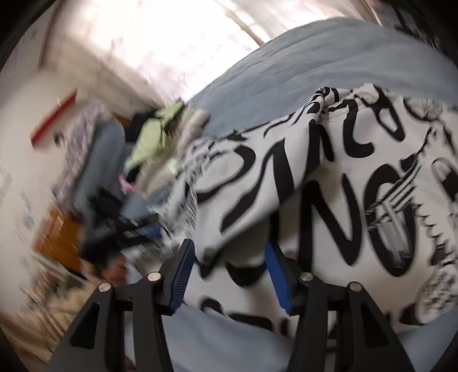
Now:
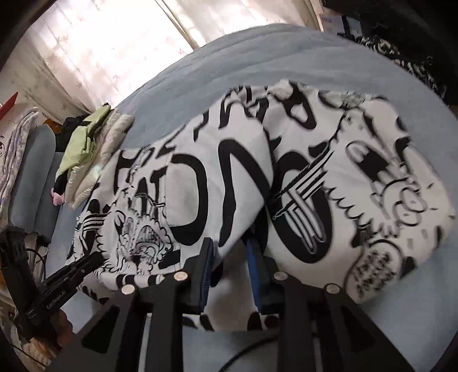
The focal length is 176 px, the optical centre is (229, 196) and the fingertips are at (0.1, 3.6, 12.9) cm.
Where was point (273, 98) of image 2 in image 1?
[362, 102]
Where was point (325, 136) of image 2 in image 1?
[413, 149]
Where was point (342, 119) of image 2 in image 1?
[429, 133]
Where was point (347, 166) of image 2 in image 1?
[432, 183]
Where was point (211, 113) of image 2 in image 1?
[295, 114]
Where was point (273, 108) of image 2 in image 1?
[363, 112]
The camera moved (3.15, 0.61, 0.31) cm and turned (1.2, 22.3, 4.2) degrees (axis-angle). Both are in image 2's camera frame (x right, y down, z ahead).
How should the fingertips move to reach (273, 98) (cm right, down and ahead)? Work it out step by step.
Match in image 1: (362, 102)
Lens distortion: too large to triangulate
Estimated depth ≈ 21.1 cm
Right of the camera ≈ 6.1 cm
Down from the camera ≈ -13.6 cm
Offset = (right, down, depth) - fingertips = (6.1, -13.6, 21.1) - (0.1, 3.6, 12.9) = (6.0, -17.2, 8.2) cm
Between the fingers? no
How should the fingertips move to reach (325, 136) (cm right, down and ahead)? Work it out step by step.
Match in image 1: (413, 149)
Lens distortion: too large to triangulate
Estimated depth ≈ 16.1 cm
Right of the camera ≈ 10.3 cm
Down from the camera ≈ -6.5 cm
Offset = (right, down, depth) - fingertips = (10.3, -6.5, 16.1) - (0.1, 3.6, 12.9) = (10.2, -10.1, 3.2) cm
Between the fingers? no
